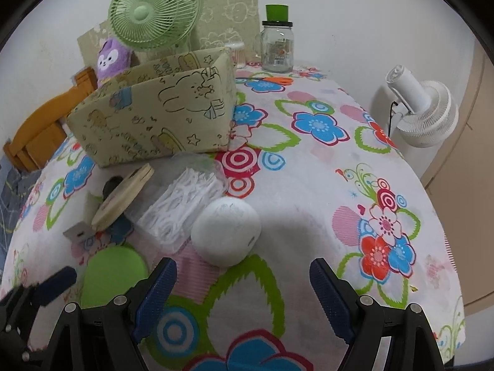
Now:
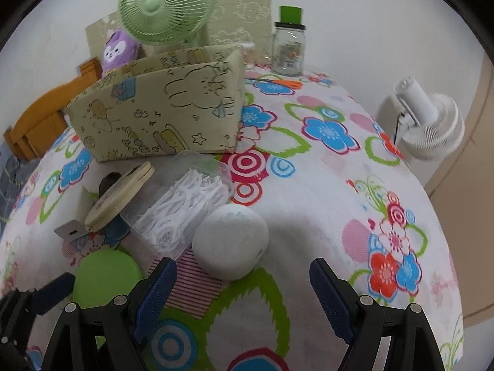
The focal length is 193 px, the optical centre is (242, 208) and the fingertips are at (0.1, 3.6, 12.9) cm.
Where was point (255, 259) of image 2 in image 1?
[248, 246]
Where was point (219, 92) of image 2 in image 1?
[208, 95]
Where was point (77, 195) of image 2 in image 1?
[82, 199]
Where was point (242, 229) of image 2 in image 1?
[235, 219]
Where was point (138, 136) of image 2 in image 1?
[137, 141]
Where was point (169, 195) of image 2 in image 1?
[168, 193]
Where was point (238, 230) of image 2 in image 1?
[232, 220]
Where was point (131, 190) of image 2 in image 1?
[132, 191]
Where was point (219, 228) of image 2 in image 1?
[215, 220]
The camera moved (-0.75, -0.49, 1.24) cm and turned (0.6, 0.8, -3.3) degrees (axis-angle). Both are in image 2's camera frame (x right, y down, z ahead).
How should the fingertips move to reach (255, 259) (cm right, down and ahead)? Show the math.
In image 1: (248, 246)
Lens distortion: small
Corrected for the turn = (248, 246) rotated by (-0.6, -0.8, 3.3) degrees = (243, 248)
Shift in x = 243 - 255 = -12 px
Pixels from centre = 243 - 242 = 1 px
Depth = (focal length * move right - pixels from centre * move ahead) / shift = (193 * (-0.75) - 1 * 1.24) / (-12) = (-144.75 - 1.24) / (-12) = -145.99 / (-12) = 12.2 cm
Right of the camera = (x - centre x) * depth / focal length = (255 - 242) * 12.2 / 193 = 0.8 cm
Down from the camera = (y - centre y) * depth / focal length = (259 - 208) * 12.2 / 193 = 3.2 cm
From the fingertips = (right, down, depth) - fingertips = (0.8, 3.2, 12.2) - (0.1, 3.6, 12.9) = (0.7, -0.4, -0.7) cm
Would the fingertips close on that exact spot? yes
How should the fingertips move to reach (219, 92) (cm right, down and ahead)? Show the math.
In image 1: (208, 95)
Lens distortion: too large to triangulate
Estimated depth ≈ 13.8 cm
Right of the camera ≈ -2.0 cm
Down from the camera ≈ -9.6 cm
From the fingertips = (right, down, depth) - fingertips = (-2.0, -9.6, 13.8) - (0.1, 3.6, 12.9) = (-2.1, -13.2, 0.9) cm
Would the fingertips close on that exact spot? no
